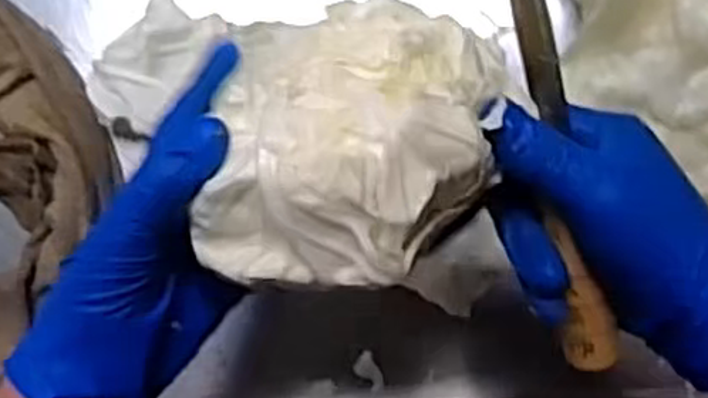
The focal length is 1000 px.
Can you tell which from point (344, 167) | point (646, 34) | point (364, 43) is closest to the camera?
point (344, 167)

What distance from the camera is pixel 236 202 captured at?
36.8cm

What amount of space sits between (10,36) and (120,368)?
0.250 m

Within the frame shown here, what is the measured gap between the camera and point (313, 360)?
718 mm

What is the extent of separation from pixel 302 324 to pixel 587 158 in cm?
37.1

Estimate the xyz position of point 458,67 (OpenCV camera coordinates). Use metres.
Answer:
(0.039, -0.049, 0.365)

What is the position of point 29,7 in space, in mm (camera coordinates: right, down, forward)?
(-189, -112, 580)

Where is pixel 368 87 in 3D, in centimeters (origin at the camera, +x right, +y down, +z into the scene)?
(0.5, -4.0, 35.5)

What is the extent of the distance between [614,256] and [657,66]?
0.190 m

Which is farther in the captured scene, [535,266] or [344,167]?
[535,266]

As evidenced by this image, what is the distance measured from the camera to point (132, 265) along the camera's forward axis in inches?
14.86

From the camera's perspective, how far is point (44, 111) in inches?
21.81

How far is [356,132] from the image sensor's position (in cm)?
34.3

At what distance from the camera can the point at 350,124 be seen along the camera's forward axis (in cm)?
34.6

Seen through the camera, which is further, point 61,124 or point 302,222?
point 61,124

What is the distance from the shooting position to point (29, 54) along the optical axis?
1.821 feet

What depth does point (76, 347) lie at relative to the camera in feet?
1.251

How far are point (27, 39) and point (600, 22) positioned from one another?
318 millimetres

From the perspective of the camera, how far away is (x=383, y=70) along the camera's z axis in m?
0.361

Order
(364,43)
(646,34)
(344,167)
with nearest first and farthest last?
(344,167), (364,43), (646,34)

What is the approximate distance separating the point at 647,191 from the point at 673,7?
17.8 centimetres

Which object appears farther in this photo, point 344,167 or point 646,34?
point 646,34

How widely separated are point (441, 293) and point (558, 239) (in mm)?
171
